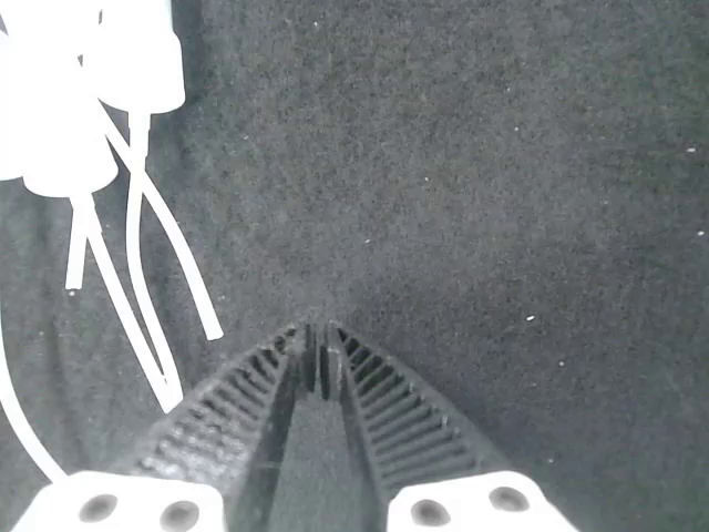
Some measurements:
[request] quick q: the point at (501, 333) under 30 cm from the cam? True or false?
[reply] True.
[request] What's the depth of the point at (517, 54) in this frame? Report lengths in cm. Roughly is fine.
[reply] 14
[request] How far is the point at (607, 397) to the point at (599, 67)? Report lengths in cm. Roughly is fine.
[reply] 9
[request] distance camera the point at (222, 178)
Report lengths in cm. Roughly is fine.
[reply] 15
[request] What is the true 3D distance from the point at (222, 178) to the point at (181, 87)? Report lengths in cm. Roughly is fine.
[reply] 3
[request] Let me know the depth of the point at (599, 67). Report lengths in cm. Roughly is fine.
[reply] 14
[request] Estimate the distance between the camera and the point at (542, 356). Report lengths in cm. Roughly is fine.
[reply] 14
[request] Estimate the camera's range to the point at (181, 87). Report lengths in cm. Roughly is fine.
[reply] 15
